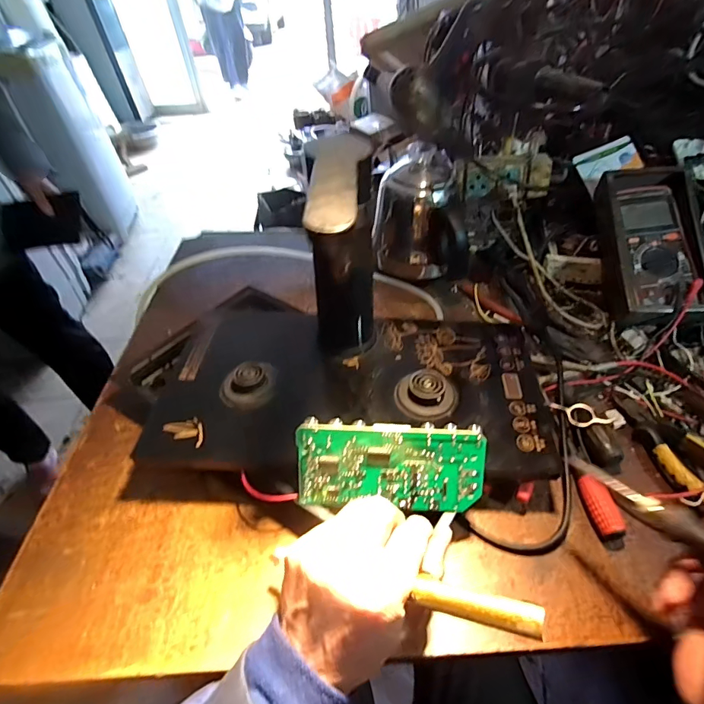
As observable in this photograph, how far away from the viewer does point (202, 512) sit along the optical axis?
39.1 cm

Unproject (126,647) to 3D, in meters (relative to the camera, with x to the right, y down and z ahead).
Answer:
(-0.158, 0.213, 0.321)

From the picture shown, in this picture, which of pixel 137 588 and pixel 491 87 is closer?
pixel 137 588

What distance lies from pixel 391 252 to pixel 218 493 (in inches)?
15.49

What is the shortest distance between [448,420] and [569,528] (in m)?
0.146

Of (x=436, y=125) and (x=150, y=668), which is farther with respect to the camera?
(x=436, y=125)

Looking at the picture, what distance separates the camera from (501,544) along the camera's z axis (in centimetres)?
35.4

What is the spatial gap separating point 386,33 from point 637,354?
4.920ft

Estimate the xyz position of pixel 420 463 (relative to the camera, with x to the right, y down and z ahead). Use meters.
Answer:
(0.058, 0.091, 0.341)

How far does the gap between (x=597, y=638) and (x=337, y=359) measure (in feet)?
1.069

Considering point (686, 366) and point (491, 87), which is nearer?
point (686, 366)

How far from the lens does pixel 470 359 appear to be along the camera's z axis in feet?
1.481

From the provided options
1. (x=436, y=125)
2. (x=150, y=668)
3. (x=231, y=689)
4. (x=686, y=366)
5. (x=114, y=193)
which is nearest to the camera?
(x=231, y=689)

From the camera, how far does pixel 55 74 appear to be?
6.885 ft

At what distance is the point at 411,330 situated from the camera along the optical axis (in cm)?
48.8

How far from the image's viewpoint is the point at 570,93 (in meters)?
0.510

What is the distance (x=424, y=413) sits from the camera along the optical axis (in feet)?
1.293

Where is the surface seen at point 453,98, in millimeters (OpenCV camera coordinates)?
(134, -320, 554)

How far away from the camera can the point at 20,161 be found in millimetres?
909

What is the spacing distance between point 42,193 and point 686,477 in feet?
3.704

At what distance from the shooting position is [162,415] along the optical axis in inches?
16.55

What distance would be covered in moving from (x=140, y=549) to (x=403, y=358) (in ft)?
0.947

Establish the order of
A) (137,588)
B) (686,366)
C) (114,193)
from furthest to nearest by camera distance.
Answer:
(114,193), (686,366), (137,588)
